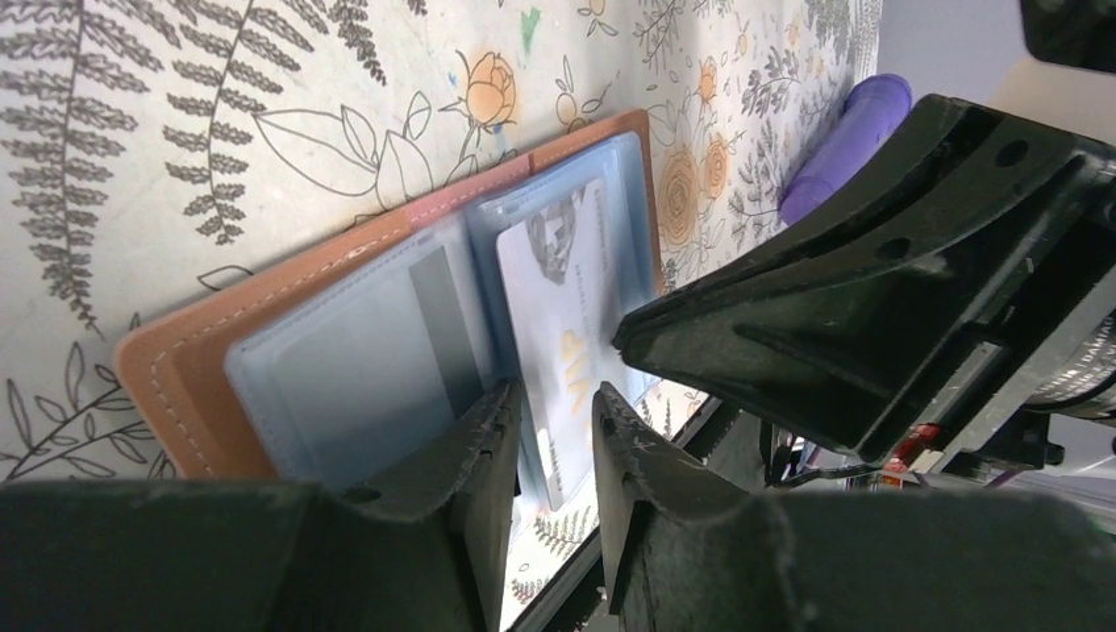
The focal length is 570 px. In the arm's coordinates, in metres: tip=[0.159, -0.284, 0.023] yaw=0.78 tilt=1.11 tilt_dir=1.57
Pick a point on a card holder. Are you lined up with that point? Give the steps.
Card holder: at (171, 356)
Going straight down, the gripper lands at: (535, 389)
Gap right in the picture: about -0.082 m
Gap up in the picture: about 0.024 m
Picture right, in the arm's axes = (cos(yaw), sin(yaw)) = (cos(0.78), sin(0.78)) = (0.711, 0.703)
Picture up, in the arm's axes = (-sin(yaw), cos(yaw)) = (-0.703, 0.711)
Move = gap right * picture right + gap up * picture up = -0.082 * (0.711, 0.703) + 0.024 * (-0.703, 0.711) = (-0.075, -0.041) m
Goal = tip + move = (0.159, -0.284) + (-0.075, -0.041) = (0.084, -0.325) m
Distance to move = sqrt((-0.075)^2 + (-0.041)^2) = 0.085 m
Lined up (within 0.02 m)? 0.085 >= 0.02, so no
